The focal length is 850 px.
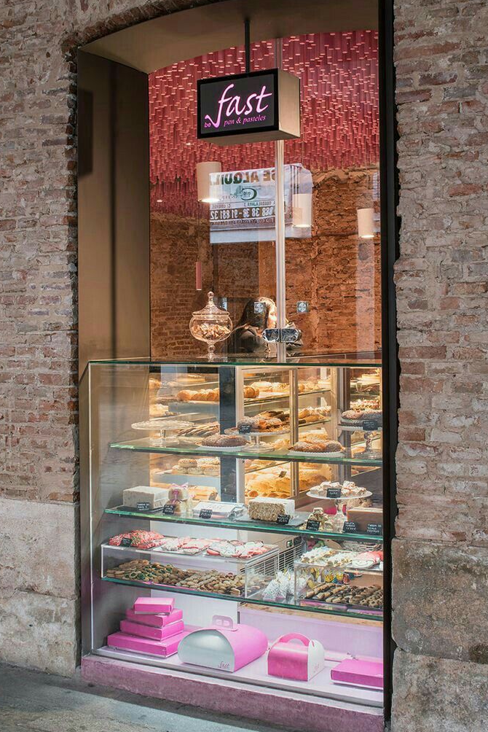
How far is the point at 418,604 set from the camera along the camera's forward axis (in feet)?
12.5

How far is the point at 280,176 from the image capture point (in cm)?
509

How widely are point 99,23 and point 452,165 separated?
2.11m

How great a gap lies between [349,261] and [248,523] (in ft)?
5.48

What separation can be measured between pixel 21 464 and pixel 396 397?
89.6 inches

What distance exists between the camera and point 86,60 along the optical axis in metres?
4.71

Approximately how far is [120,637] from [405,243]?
8.85 feet

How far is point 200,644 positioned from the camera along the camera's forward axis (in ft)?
14.5

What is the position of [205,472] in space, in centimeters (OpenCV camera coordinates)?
(-21, 57, 454)

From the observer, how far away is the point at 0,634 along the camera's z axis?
16.1 ft

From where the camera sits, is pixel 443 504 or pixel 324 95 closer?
pixel 443 504

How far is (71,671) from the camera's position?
4690mm

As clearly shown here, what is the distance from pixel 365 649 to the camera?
4.38 meters

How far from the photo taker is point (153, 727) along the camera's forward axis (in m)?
4.03

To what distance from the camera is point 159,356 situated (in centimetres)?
539

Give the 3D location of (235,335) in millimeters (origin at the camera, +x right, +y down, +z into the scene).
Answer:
(-52, -193, 5269)

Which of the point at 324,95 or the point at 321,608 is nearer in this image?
the point at 321,608

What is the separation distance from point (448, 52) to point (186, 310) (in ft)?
8.21

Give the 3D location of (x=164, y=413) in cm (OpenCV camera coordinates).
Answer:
(-44, 26, 469)

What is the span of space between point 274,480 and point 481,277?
4.90 feet

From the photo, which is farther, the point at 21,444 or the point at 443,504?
the point at 21,444
